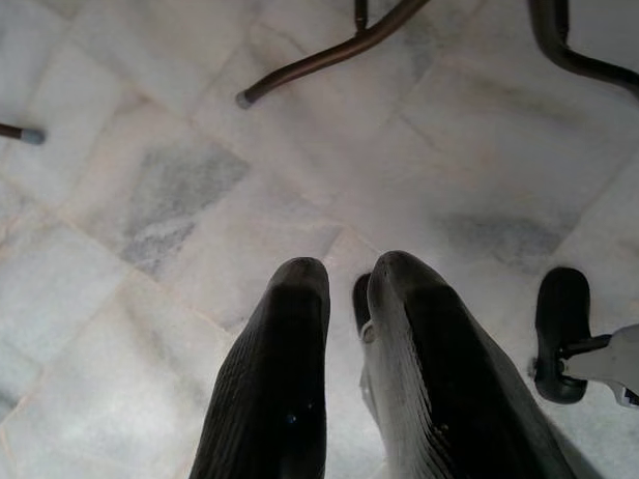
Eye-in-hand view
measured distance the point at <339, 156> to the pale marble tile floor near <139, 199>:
33.8cm
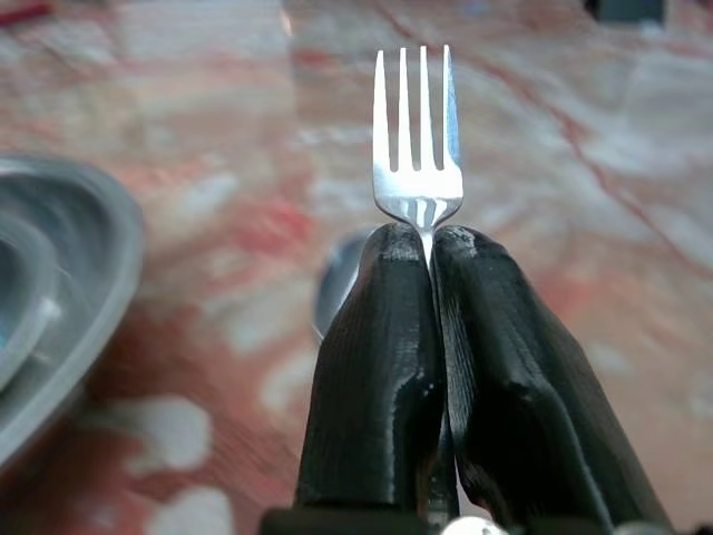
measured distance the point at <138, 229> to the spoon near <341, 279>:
7.4cm
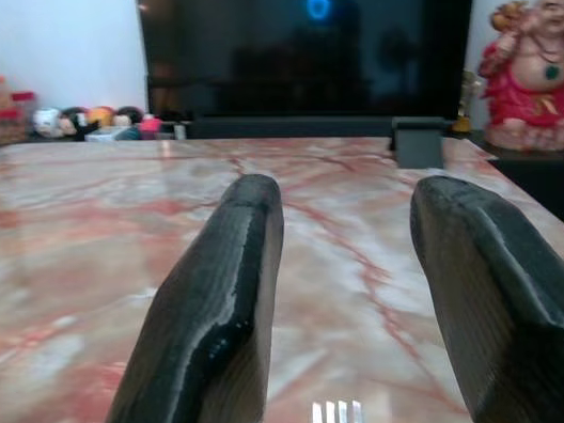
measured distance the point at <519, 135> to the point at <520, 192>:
91.9cm
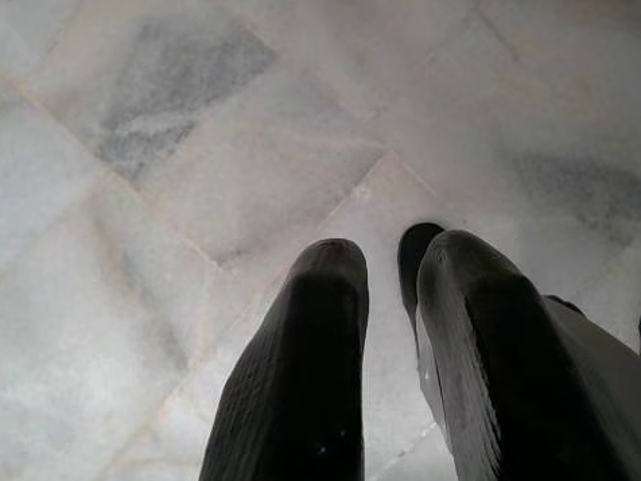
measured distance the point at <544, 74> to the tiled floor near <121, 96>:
52.2cm
